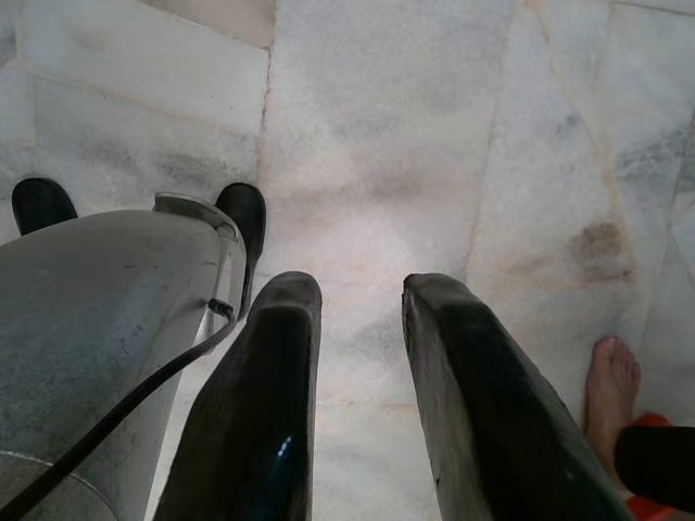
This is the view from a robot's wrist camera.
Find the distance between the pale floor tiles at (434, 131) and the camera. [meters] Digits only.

0.62

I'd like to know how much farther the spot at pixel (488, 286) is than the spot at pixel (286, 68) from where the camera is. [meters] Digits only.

0.09

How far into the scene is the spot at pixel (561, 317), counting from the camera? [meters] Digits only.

0.69

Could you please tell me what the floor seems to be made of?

The floor seems to be made of pale marble or a similar stone.

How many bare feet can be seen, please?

One bare foot can be seen.

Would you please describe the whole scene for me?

The camera looks down past two dark gripper fingers at a pale, veined stone floor. A large rounded grey object with a dark cable across it is at the left, with two dark rounded shapes like shoe tips just beyond it. At the right, a bare foot can be seen near something red and a dark rounded shape.

